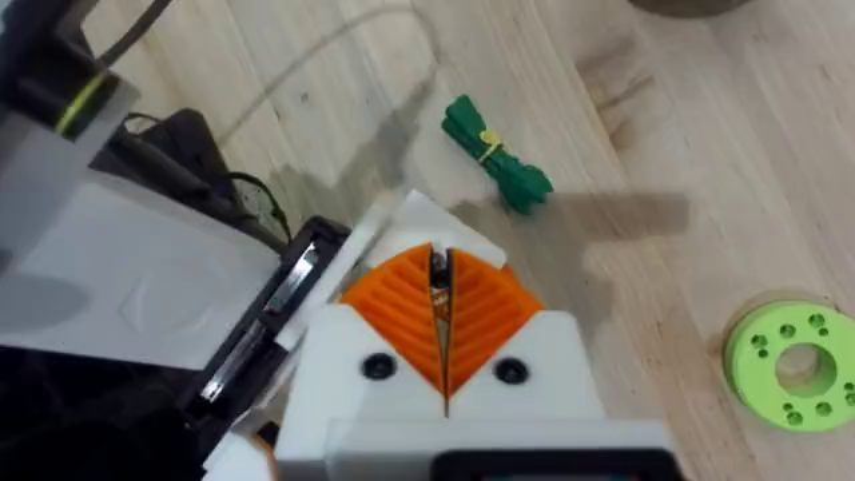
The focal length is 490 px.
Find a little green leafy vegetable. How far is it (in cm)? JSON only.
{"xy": [497, 158], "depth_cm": 35.2}
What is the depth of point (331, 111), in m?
0.393
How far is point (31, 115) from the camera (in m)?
0.125
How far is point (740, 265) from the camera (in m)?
0.352
